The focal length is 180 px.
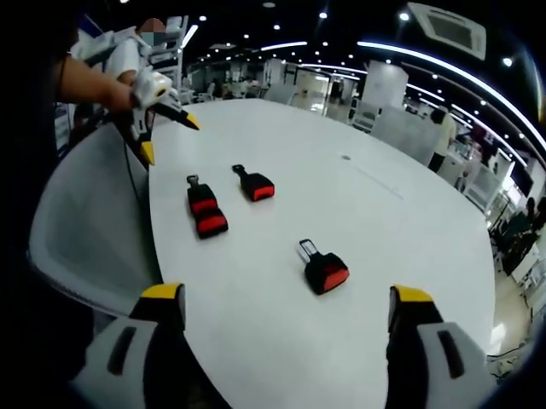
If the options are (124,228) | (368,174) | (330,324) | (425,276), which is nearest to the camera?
(330,324)

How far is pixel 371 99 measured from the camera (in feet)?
12.86

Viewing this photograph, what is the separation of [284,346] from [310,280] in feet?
0.32

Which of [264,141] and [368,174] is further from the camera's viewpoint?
[264,141]

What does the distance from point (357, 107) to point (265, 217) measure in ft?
10.34

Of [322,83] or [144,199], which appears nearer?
[144,199]

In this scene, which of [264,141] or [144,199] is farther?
[264,141]

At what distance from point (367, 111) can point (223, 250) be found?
3155mm

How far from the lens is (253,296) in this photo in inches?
8.24

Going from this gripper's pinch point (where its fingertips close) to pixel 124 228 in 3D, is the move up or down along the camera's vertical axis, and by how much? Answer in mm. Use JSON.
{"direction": "up", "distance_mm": 31}

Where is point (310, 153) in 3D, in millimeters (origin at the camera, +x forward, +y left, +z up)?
(574, -105, 185)

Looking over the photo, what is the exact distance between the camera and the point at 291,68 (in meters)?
4.38

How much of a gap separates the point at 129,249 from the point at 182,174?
0.26 meters

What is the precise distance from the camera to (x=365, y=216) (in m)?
0.35

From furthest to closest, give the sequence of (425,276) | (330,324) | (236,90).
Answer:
(236,90)
(425,276)
(330,324)

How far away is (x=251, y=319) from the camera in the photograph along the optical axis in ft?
0.61

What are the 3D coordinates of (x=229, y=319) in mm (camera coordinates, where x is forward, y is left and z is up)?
(181, 58, -132)

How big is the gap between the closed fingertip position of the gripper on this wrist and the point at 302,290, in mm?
112

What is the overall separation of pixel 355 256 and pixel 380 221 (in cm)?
13.2

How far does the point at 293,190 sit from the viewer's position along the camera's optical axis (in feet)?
1.30

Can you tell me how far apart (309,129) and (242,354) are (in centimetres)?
90.0

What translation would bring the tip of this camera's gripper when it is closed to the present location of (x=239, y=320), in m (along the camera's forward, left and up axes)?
(0.056, 0.051, -0.071)

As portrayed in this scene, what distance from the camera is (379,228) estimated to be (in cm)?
33.1

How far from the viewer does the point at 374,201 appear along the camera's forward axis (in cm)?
40.6

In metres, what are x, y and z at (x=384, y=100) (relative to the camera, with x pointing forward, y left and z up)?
(3.647, -2.892, 2.998)

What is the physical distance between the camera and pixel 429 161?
74.4 cm

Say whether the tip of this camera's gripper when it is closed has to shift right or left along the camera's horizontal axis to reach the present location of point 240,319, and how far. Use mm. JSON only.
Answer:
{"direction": "left", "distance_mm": 50}
